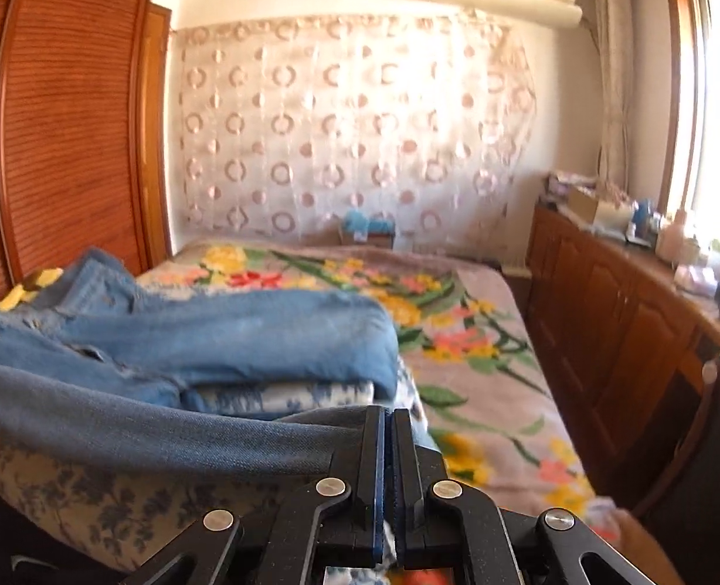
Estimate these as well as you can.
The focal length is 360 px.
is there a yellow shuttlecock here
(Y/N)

N

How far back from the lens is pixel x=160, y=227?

about 228 cm

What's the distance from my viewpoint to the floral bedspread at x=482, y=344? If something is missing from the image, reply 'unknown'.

about 97 cm

